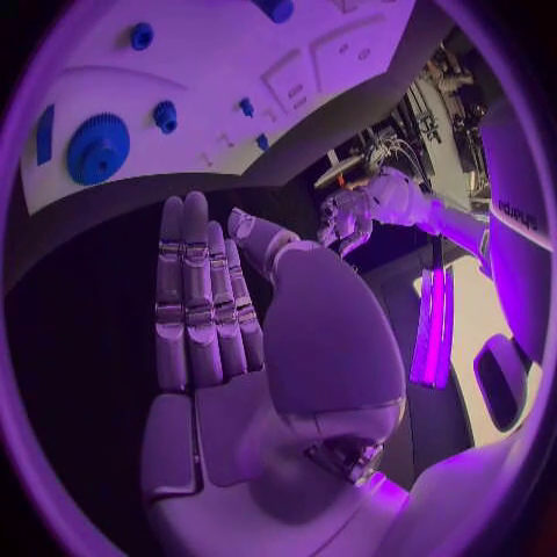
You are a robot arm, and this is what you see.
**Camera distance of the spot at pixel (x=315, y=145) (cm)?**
approx. 42.9 centimetres

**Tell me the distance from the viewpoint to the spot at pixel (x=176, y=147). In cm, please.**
approx. 14.5 centimetres

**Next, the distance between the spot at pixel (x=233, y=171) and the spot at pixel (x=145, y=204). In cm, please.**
approx. 18.8 centimetres

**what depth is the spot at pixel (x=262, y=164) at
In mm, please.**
approx. 377 millimetres

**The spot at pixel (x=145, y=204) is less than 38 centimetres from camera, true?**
yes

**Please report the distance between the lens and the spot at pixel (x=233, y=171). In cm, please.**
approx. 30.5 centimetres

